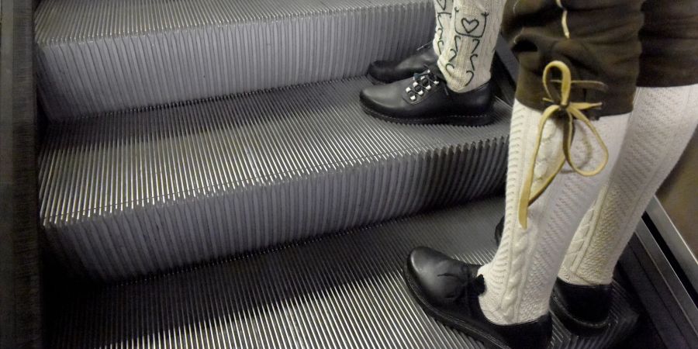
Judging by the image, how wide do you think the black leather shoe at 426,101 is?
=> 12.3cm wide.
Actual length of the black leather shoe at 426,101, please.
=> I make the black leather shoe at 426,101 about 28.4cm.
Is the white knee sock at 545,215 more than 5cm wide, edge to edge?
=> Yes
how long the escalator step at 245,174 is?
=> 95.8cm, roughly.
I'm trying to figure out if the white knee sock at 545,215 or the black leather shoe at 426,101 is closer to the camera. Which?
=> The white knee sock, by the look of it.
